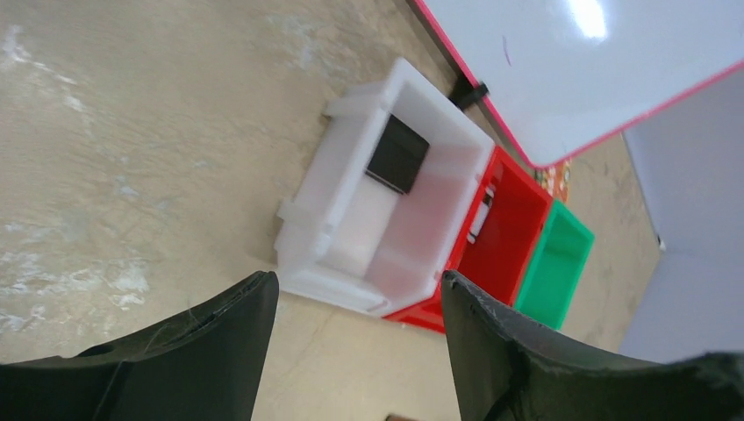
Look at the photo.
Q1. Judging by the image, how wide do you think the white bin is, in cm? No need to be exact. Number only.
A1. 13

Q2. how long is the white bin actually, not in the image
Report lengths in cm. No need to be exact. Number only.
A2. 19

